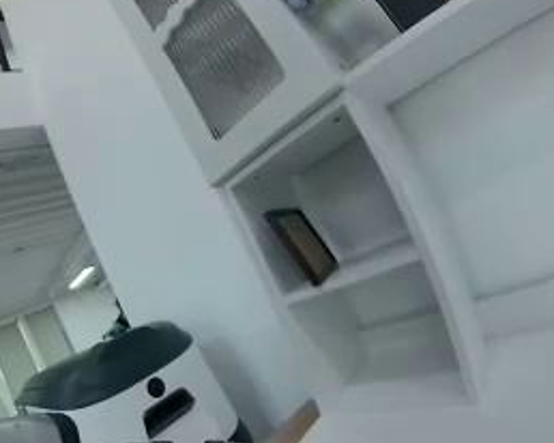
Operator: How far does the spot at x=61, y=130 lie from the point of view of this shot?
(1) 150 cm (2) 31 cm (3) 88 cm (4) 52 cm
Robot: (1) 150 cm
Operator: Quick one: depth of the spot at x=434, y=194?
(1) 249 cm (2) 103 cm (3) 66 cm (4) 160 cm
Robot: (3) 66 cm
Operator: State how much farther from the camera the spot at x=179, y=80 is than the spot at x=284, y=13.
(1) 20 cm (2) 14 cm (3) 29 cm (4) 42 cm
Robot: (2) 14 cm
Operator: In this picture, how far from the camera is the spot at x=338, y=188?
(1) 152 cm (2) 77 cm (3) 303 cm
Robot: (2) 77 cm
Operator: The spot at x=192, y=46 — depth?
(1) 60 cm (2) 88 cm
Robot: (1) 60 cm
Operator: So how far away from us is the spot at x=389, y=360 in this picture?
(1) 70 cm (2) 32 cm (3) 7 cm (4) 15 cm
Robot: (1) 70 cm
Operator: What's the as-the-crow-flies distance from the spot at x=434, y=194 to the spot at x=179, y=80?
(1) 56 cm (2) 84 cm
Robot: (1) 56 cm
